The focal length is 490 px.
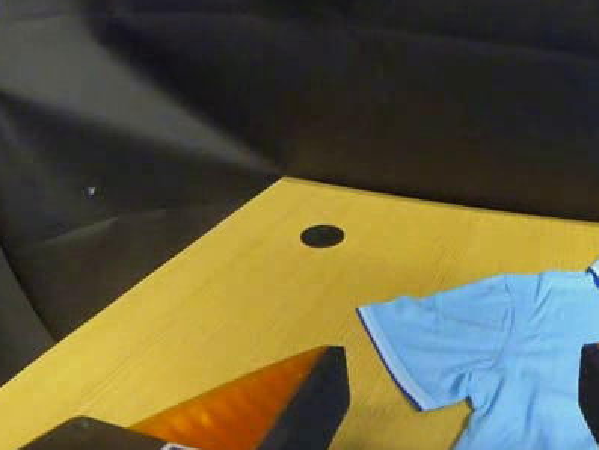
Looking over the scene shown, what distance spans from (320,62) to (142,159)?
33.0cm

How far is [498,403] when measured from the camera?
324 millimetres

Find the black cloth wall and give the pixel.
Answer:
(468,83)

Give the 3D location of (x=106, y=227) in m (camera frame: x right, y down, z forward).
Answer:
(-0.327, 0.019, 0.769)

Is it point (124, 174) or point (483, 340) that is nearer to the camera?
point (483, 340)

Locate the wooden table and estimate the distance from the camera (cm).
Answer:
[227, 325], 44.0 cm

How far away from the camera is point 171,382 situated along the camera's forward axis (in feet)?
1.239

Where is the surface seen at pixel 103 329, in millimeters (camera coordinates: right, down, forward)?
(-201, 121, 443)

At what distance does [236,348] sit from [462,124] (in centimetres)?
35.4

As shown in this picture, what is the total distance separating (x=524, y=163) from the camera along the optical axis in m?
0.511

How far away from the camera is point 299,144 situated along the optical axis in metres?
0.652

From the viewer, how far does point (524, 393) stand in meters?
0.330

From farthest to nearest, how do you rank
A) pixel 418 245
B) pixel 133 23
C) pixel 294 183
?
pixel 294 183 > pixel 133 23 > pixel 418 245

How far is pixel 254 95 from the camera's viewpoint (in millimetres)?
608

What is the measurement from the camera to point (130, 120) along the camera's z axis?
2.183 feet

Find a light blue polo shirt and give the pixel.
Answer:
(543, 384)

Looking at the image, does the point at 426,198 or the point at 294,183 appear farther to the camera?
the point at 294,183

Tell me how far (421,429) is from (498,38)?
0.395 meters

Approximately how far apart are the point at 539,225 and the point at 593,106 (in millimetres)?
191

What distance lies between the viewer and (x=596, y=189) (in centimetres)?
49.1
